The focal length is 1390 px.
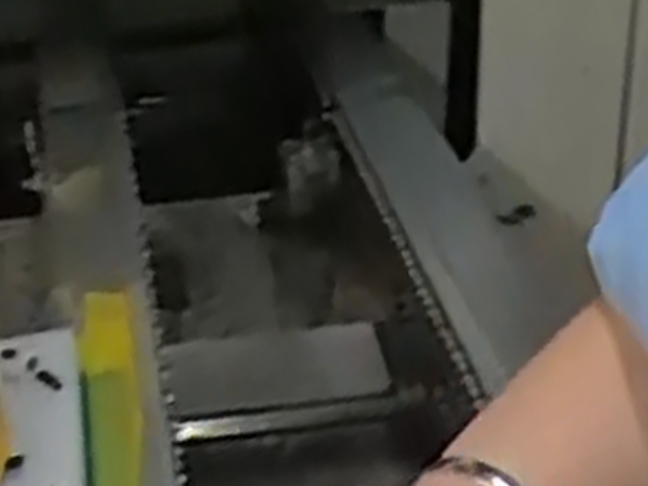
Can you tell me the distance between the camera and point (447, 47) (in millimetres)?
1042

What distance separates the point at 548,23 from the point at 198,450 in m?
0.382

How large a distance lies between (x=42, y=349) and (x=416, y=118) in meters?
0.372

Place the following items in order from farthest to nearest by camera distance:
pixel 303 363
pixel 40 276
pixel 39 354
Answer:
1. pixel 40 276
2. pixel 303 363
3. pixel 39 354

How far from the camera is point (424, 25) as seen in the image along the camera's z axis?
1.021 meters

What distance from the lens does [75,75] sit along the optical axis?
1.184m

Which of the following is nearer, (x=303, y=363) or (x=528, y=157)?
(x=303, y=363)

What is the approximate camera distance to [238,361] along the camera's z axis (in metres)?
0.796

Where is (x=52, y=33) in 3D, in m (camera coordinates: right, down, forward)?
(-0.235, -0.182, 1.201)

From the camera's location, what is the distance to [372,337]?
2.777 ft

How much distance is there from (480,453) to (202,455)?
30.7 centimetres

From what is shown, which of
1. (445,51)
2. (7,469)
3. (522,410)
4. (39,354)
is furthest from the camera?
(445,51)

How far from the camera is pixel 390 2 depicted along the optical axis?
1001mm

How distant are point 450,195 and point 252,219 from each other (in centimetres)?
13.1

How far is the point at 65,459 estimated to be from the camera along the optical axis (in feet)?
1.742

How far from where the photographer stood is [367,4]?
995 mm

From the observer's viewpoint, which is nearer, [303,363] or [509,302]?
[303,363]

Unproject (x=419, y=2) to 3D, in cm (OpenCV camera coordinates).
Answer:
(6.8, -17.3, 101.3)

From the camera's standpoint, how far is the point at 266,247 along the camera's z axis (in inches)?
36.47

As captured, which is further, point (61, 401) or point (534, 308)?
point (534, 308)

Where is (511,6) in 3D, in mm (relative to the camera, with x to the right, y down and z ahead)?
(117, -149, 890)

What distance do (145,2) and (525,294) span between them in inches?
21.10

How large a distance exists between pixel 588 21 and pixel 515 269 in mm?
169
